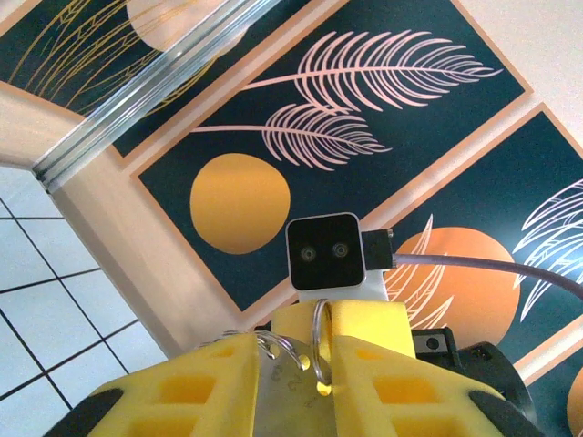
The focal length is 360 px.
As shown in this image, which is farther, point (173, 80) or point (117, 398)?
point (173, 80)

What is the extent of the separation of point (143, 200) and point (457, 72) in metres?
0.588

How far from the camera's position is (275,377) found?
0.107 m

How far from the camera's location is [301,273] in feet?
0.657

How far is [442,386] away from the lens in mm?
66

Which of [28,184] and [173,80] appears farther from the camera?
[173,80]

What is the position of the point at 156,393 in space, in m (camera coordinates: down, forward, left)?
(0.031, 0.064, 0.024)

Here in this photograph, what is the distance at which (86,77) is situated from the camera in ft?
1.756

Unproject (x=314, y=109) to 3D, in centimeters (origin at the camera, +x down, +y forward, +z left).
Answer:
(-19.2, 62.2, -4.3)

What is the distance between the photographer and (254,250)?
2.086 ft

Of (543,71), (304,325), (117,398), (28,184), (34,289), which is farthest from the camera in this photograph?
(543,71)

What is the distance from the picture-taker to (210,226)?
0.641 metres

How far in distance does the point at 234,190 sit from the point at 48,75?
0.312 metres

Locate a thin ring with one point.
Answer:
(320, 346)

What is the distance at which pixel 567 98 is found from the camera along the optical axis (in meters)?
0.586

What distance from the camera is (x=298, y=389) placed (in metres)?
0.105

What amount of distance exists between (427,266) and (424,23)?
412mm

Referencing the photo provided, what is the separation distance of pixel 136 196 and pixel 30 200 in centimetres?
16.3
